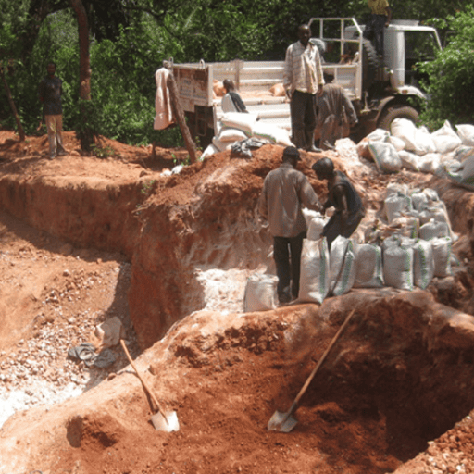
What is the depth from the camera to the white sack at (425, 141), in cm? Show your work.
Opposite edges: (425, 126), (425, 154)
Actual span across the view ≈ 34.4 cm
Span in the image = 154 - 126 = 28 px
Focal length ≈ 630 px
Depth = focal length × actual span / span in the image = 630 × 34.4 / 28 = 774.0 cm
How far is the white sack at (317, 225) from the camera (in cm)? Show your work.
Opposite edges: (320, 214), (309, 240)
Actual span across the view ≈ 25.9 cm
Span in the image = √((320 - 309)² + (240 - 214)²) = 28 px
Depth = focal length × actual span / span in the image = 630 × 25.9 / 28 = 582.8 cm
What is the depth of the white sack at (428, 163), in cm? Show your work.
Opposite edges: (418, 163), (440, 163)
Actual span across the view ≈ 27.2 cm
Span in the image = 440 - 418 = 22 px
Depth = focal length × actual span / span in the image = 630 × 27.2 / 22 = 778.9 cm
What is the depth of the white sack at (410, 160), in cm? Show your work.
Opposite edges: (398, 152), (418, 170)
Actual span across the view ≈ 34.3 cm
Span in the image = √((418 - 398)² + (170 - 152)²) = 27 px
Depth = focal length × actual span / span in the image = 630 × 34.3 / 27 = 800.3 cm
